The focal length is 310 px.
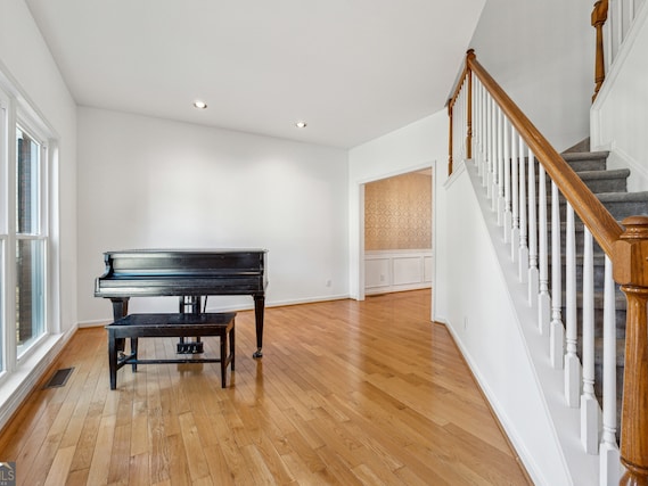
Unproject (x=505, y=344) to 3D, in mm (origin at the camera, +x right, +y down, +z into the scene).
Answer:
(1005, 566, 1770)

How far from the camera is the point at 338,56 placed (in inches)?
109

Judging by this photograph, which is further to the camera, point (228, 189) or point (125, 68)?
point (228, 189)

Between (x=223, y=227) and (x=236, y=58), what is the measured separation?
2.31 m

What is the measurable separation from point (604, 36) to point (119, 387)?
4780mm

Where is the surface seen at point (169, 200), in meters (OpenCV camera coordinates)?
(-2.10, -0.57, 4.02)

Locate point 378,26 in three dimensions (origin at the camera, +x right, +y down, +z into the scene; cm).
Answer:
(42, -168, 240)

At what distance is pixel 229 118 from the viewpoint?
4050 mm

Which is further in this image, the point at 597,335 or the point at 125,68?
the point at 125,68

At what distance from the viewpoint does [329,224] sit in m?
5.42

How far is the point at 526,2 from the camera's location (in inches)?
136

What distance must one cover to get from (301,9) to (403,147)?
2.74 meters

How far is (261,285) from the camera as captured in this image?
259cm

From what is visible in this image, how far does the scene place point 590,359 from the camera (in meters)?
1.12

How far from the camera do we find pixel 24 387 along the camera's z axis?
1.93 m

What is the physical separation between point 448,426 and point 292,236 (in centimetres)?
364

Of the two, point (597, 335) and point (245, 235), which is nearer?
point (597, 335)

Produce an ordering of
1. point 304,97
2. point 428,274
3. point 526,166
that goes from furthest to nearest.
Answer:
1. point 428,274
2. point 304,97
3. point 526,166

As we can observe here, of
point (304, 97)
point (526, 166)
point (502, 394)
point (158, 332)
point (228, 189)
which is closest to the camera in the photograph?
point (502, 394)

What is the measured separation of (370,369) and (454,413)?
0.76 meters

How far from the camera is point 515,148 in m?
1.75

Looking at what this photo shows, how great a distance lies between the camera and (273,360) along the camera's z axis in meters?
2.72

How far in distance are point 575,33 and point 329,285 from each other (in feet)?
14.2
